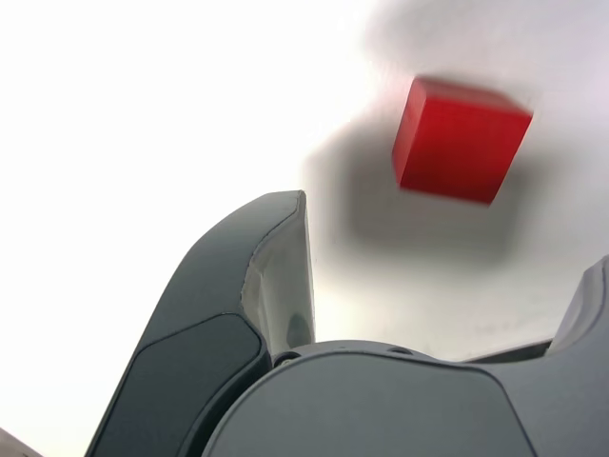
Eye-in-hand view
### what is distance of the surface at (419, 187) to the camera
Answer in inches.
I'd estimate 6.1 in.

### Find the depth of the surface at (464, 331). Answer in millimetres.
The surface at (464, 331) sits about 246 mm away.

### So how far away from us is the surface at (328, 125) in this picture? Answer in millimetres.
Looks like 185 mm.

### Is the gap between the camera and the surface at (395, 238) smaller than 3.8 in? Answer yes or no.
no

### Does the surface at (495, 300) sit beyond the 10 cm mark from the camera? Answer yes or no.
yes

